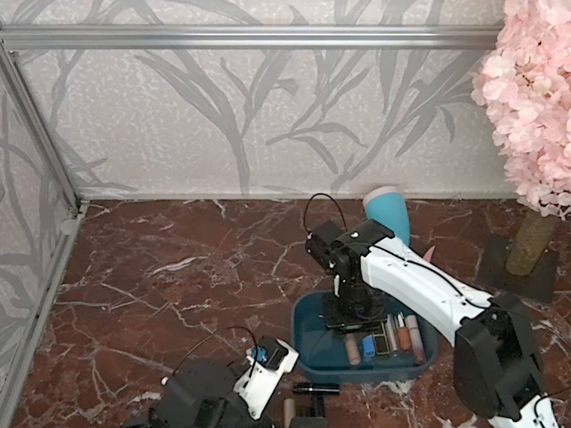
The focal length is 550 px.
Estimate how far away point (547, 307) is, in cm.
105.3
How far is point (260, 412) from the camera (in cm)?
65.5
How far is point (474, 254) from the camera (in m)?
1.139
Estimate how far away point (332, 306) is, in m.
0.918
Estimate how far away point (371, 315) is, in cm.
90.3
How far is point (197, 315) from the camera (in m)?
1.044
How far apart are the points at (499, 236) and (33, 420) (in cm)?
94.4
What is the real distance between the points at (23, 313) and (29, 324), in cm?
2.4
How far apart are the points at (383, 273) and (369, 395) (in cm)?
30.6
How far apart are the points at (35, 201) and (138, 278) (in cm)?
27.7
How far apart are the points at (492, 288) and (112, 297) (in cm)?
73.9
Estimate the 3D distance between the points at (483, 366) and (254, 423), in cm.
27.4
